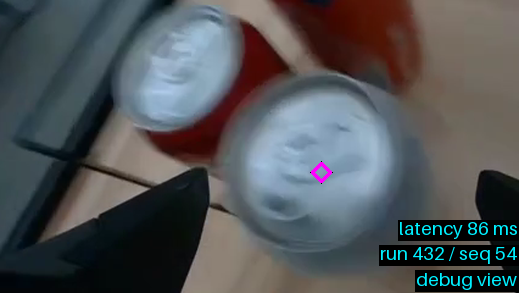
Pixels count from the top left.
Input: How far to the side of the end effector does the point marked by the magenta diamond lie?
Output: 0.8 centimetres left
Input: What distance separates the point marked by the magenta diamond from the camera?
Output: 9.9 centimetres
